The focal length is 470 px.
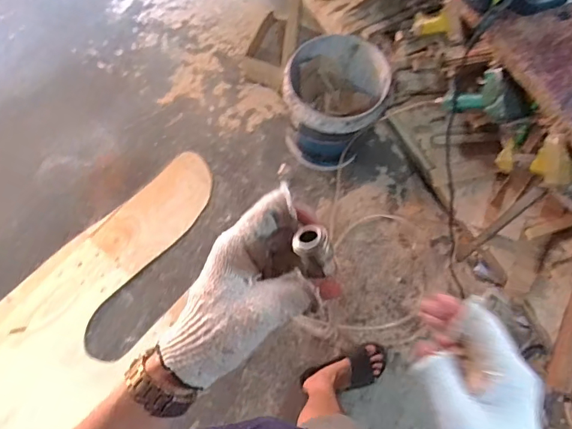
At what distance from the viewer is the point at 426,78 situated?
1345 mm

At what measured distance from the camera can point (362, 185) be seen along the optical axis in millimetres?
1521

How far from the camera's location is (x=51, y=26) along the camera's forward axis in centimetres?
160.6

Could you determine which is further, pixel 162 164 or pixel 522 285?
pixel 162 164

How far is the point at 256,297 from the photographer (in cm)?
32.3

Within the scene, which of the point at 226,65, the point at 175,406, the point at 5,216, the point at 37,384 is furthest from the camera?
the point at 226,65

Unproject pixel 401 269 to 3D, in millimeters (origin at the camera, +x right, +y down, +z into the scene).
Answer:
(337, 162, 1401)

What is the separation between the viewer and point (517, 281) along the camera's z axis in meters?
1.345

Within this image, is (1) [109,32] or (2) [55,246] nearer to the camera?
(2) [55,246]

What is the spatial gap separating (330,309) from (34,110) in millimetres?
1136

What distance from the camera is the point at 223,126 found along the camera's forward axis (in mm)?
1556

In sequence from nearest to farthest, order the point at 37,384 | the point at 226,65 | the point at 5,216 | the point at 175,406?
the point at 175,406 → the point at 37,384 → the point at 5,216 → the point at 226,65

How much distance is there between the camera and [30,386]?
126.7 centimetres

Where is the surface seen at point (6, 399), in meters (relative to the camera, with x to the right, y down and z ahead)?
(-0.767, 0.506, 1.242)

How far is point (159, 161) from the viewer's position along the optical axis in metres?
1.524

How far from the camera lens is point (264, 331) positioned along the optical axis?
0.323 meters

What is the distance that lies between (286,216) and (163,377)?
0.470 feet

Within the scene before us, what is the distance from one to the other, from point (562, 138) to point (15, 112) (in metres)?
1.514

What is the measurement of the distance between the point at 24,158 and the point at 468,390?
4.966ft

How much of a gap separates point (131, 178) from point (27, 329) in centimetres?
54.2

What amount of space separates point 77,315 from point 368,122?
0.982 metres

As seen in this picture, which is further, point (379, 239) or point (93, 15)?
point (93, 15)

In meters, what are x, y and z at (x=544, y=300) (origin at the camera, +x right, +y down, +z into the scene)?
(0.678, 0.229, 1.269)
